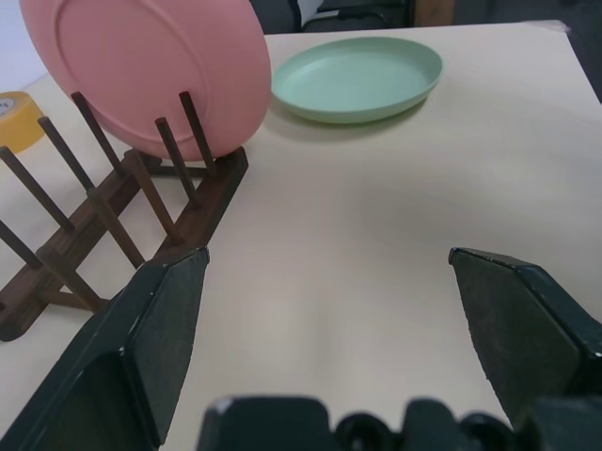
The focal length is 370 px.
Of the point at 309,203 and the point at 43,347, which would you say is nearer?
the point at 43,347

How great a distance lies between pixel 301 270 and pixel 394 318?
6.8cm

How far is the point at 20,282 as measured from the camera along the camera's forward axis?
253 mm

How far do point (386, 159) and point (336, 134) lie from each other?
62mm

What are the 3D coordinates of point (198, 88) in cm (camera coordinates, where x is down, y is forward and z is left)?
(-9.9, 25.4, 6.9)

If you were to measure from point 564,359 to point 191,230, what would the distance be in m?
0.243

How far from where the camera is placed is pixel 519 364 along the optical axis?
7.4 centimetres

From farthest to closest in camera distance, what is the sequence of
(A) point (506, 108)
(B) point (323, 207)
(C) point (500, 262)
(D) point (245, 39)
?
(A) point (506, 108) → (B) point (323, 207) → (D) point (245, 39) → (C) point (500, 262)

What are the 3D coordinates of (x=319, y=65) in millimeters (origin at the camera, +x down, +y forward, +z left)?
(-213, 468, -26)

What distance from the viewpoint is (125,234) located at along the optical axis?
211mm

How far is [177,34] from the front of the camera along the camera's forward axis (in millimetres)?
227

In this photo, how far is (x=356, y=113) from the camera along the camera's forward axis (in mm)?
351

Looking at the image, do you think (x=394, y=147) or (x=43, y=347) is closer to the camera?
(x=43, y=347)

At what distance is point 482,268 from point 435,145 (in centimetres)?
26.2

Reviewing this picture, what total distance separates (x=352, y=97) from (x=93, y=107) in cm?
25.1

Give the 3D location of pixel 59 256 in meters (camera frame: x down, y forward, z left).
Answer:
(0.011, 0.176, 0.113)

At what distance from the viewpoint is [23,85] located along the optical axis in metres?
0.573

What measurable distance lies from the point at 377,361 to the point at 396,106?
0.247 meters

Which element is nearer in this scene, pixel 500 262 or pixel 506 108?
pixel 500 262

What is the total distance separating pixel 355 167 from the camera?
32.0 cm

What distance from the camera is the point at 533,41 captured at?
0.436 m

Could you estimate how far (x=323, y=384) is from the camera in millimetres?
196

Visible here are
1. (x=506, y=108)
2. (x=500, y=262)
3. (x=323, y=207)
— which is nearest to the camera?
(x=500, y=262)
